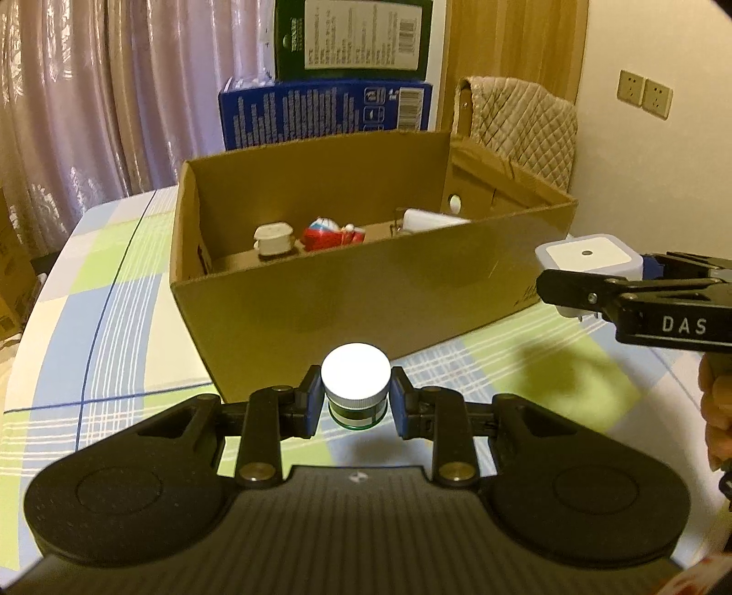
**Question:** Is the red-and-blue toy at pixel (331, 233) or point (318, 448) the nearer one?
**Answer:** point (318, 448)

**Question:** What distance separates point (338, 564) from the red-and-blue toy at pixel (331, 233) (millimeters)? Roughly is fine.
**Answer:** 341

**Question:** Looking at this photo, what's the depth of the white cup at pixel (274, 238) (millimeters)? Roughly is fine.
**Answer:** 351

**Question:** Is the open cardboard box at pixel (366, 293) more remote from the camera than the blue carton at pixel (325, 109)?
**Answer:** No.

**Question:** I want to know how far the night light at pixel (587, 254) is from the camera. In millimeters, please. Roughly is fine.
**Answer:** 173

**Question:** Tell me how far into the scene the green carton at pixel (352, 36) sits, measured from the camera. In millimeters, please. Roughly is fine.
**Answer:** 332

